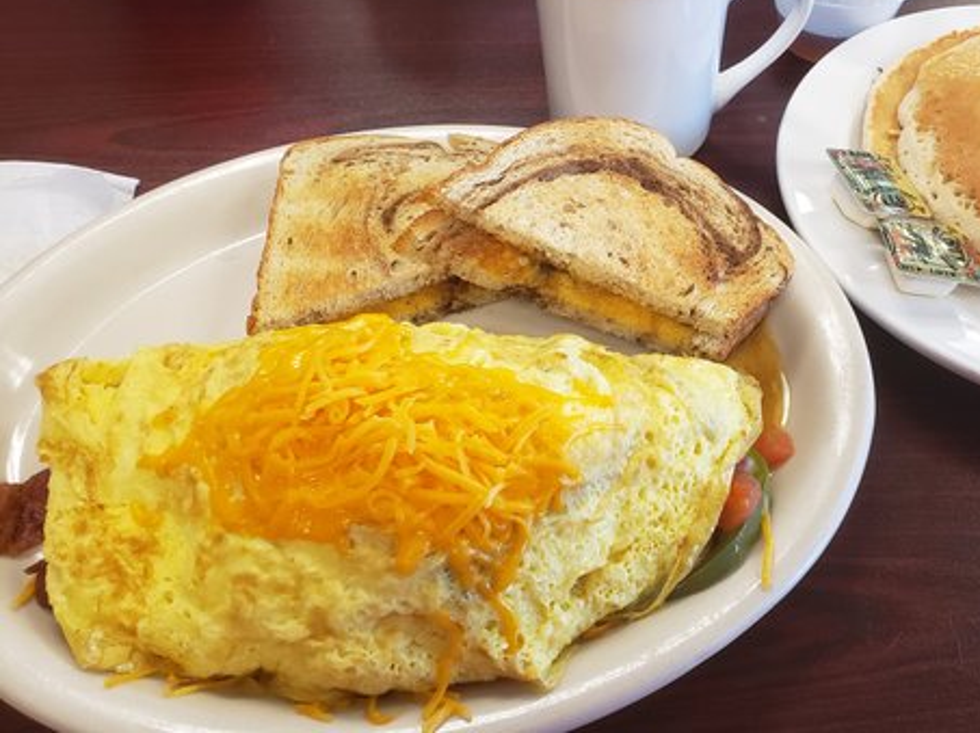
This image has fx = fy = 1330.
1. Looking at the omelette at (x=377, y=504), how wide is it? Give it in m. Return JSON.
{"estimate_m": 0.100}
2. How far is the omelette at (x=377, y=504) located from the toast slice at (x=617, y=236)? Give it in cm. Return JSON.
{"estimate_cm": 14.7}
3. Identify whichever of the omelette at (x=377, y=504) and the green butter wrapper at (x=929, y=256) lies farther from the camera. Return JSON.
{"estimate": "green butter wrapper"}
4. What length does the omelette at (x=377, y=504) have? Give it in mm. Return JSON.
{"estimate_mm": 184}
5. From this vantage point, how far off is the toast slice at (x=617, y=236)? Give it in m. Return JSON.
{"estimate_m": 0.455}
